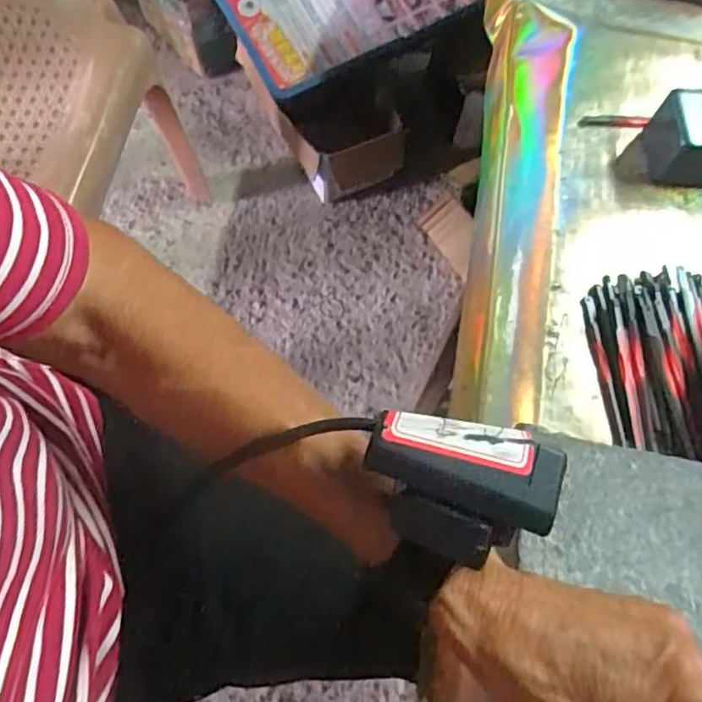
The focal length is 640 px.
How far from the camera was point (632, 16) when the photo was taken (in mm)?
543

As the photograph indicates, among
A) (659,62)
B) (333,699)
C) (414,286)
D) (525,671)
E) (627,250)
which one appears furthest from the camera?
(414,286)

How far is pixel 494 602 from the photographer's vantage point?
0.812 feet

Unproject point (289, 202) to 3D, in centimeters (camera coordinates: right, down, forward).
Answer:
(-10.4, -25.0, 105.7)

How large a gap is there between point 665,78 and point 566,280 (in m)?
0.214

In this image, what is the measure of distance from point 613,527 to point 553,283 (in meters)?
0.168

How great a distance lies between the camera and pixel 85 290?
0.257 m

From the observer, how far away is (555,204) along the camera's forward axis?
45.0cm

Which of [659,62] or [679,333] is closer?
[679,333]

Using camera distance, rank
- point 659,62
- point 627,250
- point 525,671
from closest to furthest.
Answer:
point 525,671, point 627,250, point 659,62

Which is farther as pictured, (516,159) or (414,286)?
(414,286)

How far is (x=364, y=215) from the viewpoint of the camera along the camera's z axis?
105.5 centimetres

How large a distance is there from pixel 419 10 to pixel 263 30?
0.254 metres

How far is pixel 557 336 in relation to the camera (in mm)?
423

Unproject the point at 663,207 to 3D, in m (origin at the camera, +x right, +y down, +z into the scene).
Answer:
(0.231, -0.107, 0.462)

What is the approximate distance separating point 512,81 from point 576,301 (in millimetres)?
212

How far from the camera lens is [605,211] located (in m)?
0.460

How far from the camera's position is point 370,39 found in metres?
0.954

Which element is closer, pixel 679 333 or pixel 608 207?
pixel 679 333

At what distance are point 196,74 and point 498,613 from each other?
1118 millimetres

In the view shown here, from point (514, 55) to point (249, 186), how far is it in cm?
62.2

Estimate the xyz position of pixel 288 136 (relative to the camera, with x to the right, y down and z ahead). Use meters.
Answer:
(-0.096, -0.328, 0.954)

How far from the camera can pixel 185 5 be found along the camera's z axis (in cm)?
96.7
